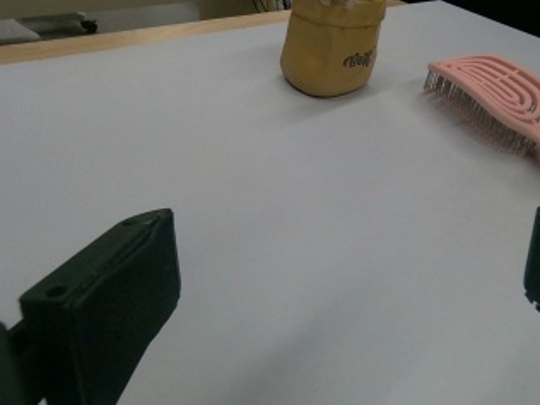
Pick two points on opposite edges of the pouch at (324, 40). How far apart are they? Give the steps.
True span: about 7.6 cm
Endpoints: (287, 33), (376, 51)
Span in the image = sqrt((376 - 287)^2 + (51 - 33)^2) = 91 px
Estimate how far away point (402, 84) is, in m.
0.362
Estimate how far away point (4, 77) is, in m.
0.284
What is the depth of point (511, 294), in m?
0.188
